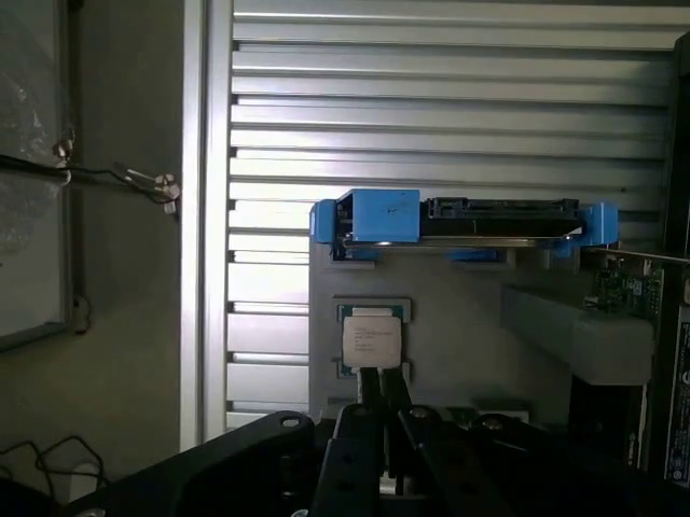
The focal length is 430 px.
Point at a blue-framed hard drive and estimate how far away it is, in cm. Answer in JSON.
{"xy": [463, 220], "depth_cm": 16.7}
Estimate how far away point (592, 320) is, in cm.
18.7
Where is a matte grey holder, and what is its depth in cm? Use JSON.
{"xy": [452, 313], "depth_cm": 31.7}
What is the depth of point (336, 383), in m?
0.32
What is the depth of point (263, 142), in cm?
32.2
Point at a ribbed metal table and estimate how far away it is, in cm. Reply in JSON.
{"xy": [430, 107], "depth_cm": 31.8}
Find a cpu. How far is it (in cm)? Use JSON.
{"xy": [374, 339], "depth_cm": 30.6}
